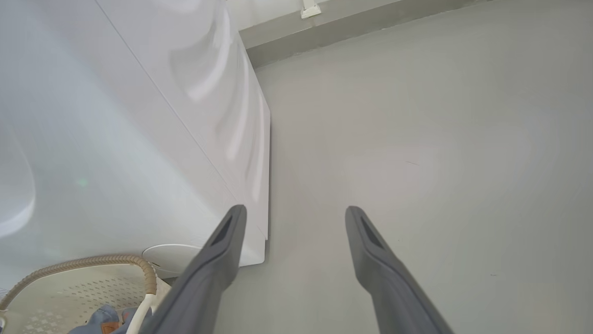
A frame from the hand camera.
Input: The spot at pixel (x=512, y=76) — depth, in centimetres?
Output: 57.8
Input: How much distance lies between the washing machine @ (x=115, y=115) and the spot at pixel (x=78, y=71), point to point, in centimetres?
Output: 3.5
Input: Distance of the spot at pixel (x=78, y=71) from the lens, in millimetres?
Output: 162
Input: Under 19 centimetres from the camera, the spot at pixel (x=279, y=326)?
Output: nope
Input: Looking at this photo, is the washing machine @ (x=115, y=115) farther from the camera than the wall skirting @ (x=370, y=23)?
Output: nope
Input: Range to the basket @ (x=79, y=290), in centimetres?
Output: 37.0
